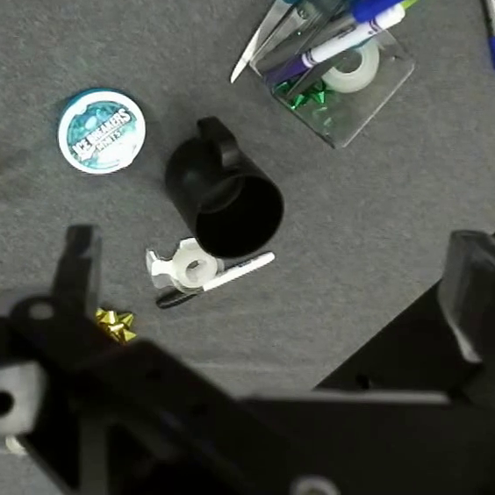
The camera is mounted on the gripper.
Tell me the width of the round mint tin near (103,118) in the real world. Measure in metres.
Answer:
approx. 0.077 metres
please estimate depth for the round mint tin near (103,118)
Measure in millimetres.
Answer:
approx. 562 millimetres
